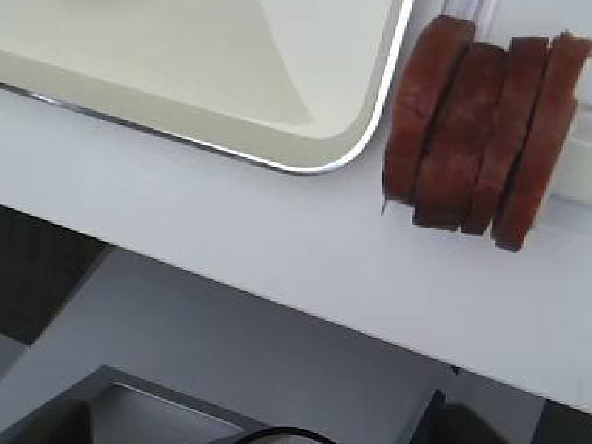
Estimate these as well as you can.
(1) Let me know the depth of the point at (3,33).
Solution: about 32.9 cm
(2) please estimate depth for the meat patties at (480,134)
Solution: about 22.3 cm
(3) which one closer to camera, the point at (273,322) or the point at (575,20)?
Solution: the point at (575,20)
(4) Which one is closer up, the point at (222,252) or the point at (130,381)?
Solution: the point at (222,252)
(5) The point at (478,335) from the meat patties at (480,134), distance?
Solution: about 10.3 cm
